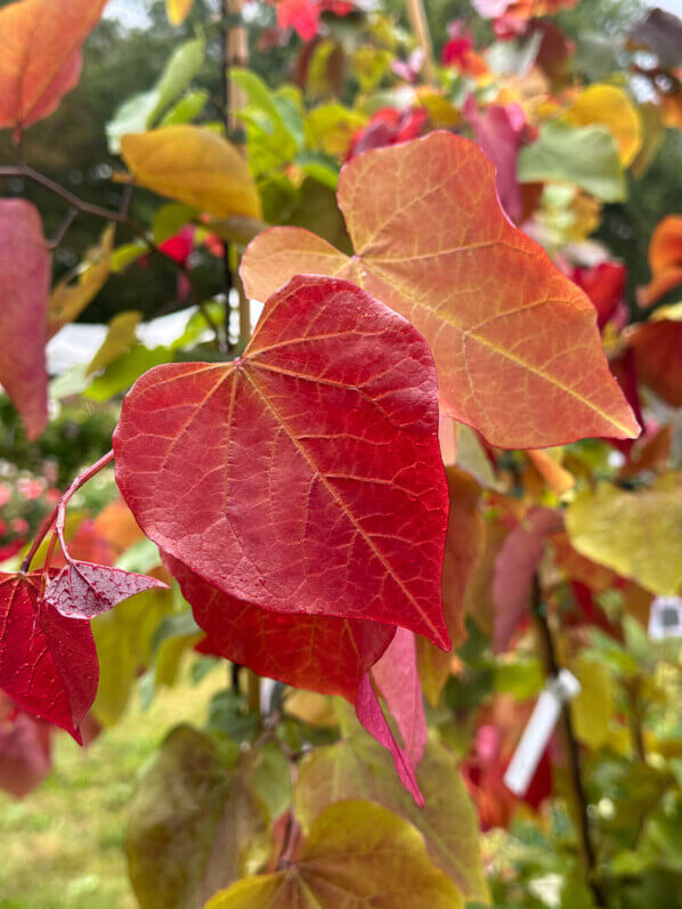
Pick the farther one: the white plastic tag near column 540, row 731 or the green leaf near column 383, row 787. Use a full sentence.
For the white plastic tag near column 540, row 731 versus the green leaf near column 383, row 787, the deeper object is the white plastic tag.
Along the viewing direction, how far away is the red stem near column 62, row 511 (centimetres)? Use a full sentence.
The depth of the red stem near column 62, row 511 is 28.0 centimetres.
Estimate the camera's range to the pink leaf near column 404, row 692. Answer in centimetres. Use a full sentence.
The distance between the lens and the pink leaf near column 404, row 692 is 30.2 centimetres.
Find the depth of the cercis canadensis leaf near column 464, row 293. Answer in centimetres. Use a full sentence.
Relative to the camera, the cercis canadensis leaf near column 464, row 293 sits at a depth of 31.8 centimetres.
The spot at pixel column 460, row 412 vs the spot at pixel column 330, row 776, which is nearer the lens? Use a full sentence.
Weighing the spot at pixel column 460, row 412 against the spot at pixel column 330, row 776 for camera distance, the nearer is the spot at pixel column 460, row 412.
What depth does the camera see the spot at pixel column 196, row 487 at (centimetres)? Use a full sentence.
Judging by eye, the spot at pixel column 196, row 487 is 27.6 centimetres from the camera.
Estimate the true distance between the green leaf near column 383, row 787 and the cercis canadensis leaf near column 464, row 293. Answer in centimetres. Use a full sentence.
As the crow flies, the green leaf near column 383, row 787 to the cercis canadensis leaf near column 464, row 293 is 18.4 centimetres.
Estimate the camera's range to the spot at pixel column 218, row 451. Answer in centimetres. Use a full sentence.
The depth of the spot at pixel column 218, row 451 is 28.1 centimetres.
